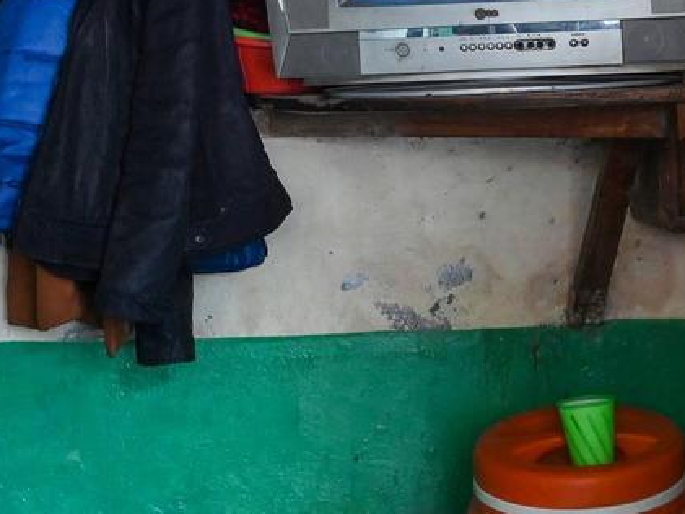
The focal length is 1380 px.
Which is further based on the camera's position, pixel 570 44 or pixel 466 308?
pixel 466 308

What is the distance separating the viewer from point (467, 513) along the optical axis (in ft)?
9.27

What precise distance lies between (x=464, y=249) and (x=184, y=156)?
0.79 meters

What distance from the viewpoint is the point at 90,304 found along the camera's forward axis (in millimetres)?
2818

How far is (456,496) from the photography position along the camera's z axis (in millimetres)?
3185

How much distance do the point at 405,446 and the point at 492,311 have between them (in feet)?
1.19

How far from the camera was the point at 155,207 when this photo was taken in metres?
2.60

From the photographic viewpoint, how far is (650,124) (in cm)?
269

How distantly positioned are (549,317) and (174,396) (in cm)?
86

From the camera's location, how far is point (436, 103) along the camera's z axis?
2.65m

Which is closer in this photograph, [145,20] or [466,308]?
[145,20]

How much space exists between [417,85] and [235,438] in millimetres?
988

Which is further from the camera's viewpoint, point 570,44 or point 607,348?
point 607,348

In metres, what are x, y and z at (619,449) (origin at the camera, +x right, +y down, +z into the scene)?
(0.53, 0.37, 2.73)

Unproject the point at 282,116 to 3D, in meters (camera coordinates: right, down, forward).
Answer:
(-0.13, -0.29, 2.86)

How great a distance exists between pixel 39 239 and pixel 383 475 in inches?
40.2

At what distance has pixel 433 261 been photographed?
3109 millimetres

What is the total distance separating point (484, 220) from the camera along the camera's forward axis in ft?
10.2

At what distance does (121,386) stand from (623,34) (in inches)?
53.0

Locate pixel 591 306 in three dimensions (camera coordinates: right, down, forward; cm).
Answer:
(55, 11, 313)

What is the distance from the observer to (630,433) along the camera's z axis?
2764mm
